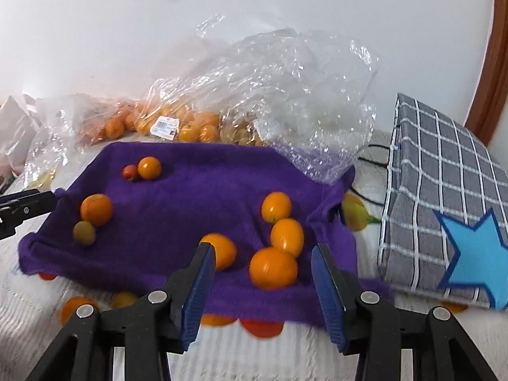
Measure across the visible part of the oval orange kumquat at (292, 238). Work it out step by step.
Actual span ≈ 3.3 cm
Opposite edges: (272, 227), (303, 244)
Apparent span = √((303 - 272)² + (244 - 227)²) = 35 px
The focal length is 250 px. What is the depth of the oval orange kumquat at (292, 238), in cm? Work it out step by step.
Depth = focal length × actual span / apparent span = 250 × 3.3 / 35 = 23.6 cm
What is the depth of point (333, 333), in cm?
7.2
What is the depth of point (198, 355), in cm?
16.2
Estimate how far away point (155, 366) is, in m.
0.046
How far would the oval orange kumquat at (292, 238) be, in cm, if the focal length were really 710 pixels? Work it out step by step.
Depth = focal length × actual span / apparent span = 710 × 3.3 / 35 = 66.9 cm
